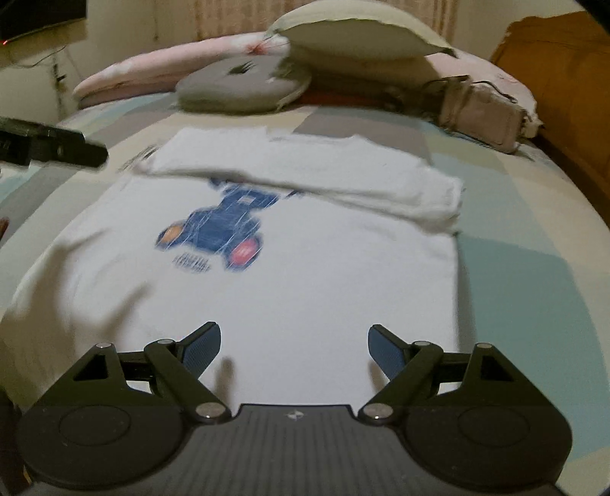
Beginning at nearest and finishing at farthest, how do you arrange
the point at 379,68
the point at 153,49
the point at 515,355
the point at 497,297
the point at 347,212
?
1. the point at 515,355
2. the point at 497,297
3. the point at 347,212
4. the point at 379,68
5. the point at 153,49

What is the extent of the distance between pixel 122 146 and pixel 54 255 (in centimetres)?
32.0

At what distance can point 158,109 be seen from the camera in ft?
2.154

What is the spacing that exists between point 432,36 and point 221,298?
70.6cm

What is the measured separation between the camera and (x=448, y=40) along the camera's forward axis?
5.058 ft

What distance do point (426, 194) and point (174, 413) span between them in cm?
31.1

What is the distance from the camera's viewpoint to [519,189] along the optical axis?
36.9 centimetres

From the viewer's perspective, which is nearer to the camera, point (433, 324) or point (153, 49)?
point (433, 324)

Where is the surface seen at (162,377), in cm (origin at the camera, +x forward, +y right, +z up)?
(6.9, -3.7, -3.3)

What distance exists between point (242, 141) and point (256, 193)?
0.163 m

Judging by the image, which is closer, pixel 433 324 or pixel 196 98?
pixel 433 324

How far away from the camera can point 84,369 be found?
0.065 m

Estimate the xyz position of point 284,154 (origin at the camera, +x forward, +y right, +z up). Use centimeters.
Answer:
(37.4, -1.5, 14.7)

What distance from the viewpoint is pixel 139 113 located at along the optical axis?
0.651m

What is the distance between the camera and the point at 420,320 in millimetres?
190

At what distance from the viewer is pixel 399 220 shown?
271 millimetres

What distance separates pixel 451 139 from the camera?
0.509m

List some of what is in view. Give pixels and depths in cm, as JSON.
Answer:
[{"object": "pink blanket", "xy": [160, 72], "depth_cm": 78.6}, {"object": "grey round cushion", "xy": [239, 86], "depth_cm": 53.2}, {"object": "tan bag", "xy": [480, 111], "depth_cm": 49.7}, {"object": "white T-shirt", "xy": [305, 275], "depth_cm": 22.3}, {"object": "patchwork sheet", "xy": [514, 267], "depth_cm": 23.2}, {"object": "beige pillow", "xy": [358, 32], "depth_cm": 47.8}]
